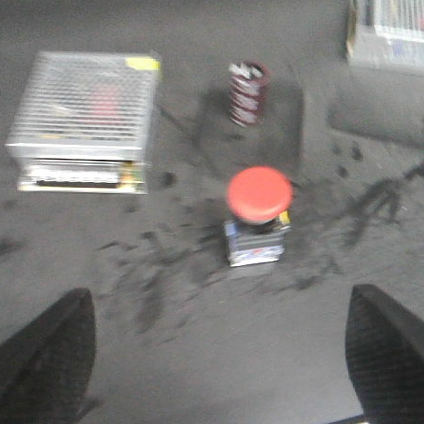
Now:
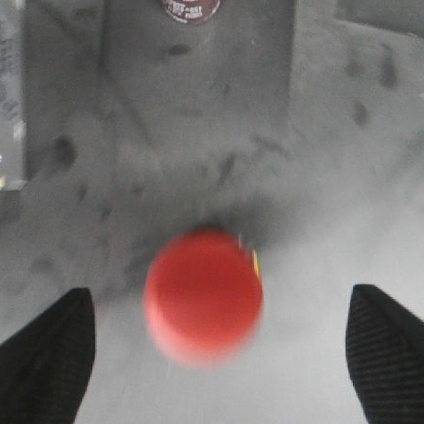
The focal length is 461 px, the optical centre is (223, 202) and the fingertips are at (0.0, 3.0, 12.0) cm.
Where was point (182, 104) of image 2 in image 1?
[239, 161]
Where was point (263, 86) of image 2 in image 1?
[286, 156]
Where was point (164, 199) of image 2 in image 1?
[226, 206]
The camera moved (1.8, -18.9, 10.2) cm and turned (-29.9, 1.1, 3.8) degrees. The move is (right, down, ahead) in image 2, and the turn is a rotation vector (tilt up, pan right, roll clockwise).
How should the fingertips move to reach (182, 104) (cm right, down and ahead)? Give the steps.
In image 1: (239, 161)
Lens distortion: small
Without the rotation = (239, 161) rotated by (29.9, -1.1, -3.8) degrees = (220, -121)
Parallax in y = -121 - 104 = -225 px
Pixels from centre = -121 - 202 = -323 px
Depth = (focal length × move down - pixels from centre × move ahead) / parallax = (461 × (-18.9) - (-323) × 10.2) / (-225) = (-8712.9 - (-3294.6)) / (-225) = -5418.3 / (-225) = 24.1 cm
Right of the camera = (x - centre x) × depth / focal length = (182 - 223) × 24.1 / 461 = -2.1 cm
Down from the camera = (y - centre y) × depth / focal length = (104 - 202) × 24.1 / 461 = -5.1 cm
Offset = (right, down, depth) - fingertips = (-2.1, -5.1, 24.1) - (0.0, 3.0, 12.0) = (-2.1, -8.1, 12.1) cm
Between the fingers? no
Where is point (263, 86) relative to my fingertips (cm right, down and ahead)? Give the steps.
In image 1: (286, 156)
Lens distortion: small
Without the rotation = (286, 156) rotated by (29.9, -1.1, -3.8) degrees = (277, -133)
Parallax in y = -133 - 86 = -219 px
Pixels from centre = -133 - 202 = -335 px
Depth = (focal length × move down - pixels from centre × move ahead) / parallax = (461 × (-18.9) - (-335) × 10.2) / (-219) = (-8712.9 - (-3417)) / (-219) = -5295.9 / (-219) = 24.2 cm
Right of the camera = (x - centre x) × depth / focal length = (263 - 223) × 24.2 / 461 = 2.1 cm
Down from the camera = (y - centre y) × depth / focal length = (86 - 202) × 24.2 / 461 = -6.1 cm
Offset = (right, down, depth) - fingertips = (2.1, -6.1, 24.2) - (0.0, 3.0, 12.0) = (2.1, -9.1, 12.2) cm
Between the fingers? no
